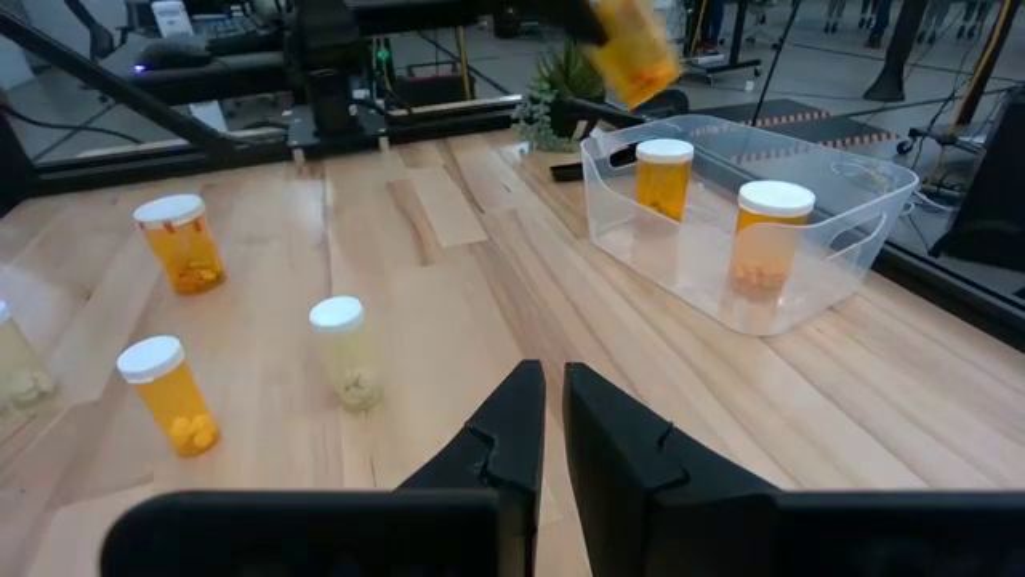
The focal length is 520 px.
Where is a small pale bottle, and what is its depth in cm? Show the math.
Position in the image: (337, 314)
Endpoints: (322, 360), (372, 348)
Apparent span = sqrt((372 - 322)**2 + (360 - 348)**2) = 51 px
Physical span ~ 2.7 cm
Depth = focal length * physical span / apparent span = 520 * 2.7 / 51 = 27.5 cm
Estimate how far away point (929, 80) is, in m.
3.864
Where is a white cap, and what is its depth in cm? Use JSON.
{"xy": [154, 355], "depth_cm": 24.7}
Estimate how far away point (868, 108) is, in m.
3.526
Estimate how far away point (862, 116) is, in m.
3.445
